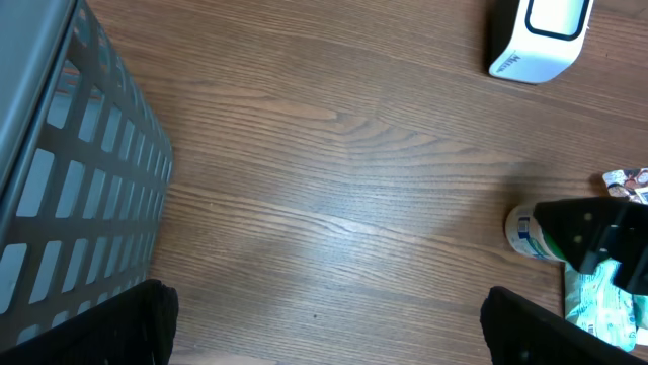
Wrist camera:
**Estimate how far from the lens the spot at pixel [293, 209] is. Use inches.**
14.6

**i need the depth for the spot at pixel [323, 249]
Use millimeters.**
369

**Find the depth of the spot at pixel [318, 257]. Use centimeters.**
36.7

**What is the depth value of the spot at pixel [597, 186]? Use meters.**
0.430

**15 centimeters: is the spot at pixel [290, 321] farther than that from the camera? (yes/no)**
yes

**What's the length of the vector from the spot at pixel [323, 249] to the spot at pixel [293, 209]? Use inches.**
2.2

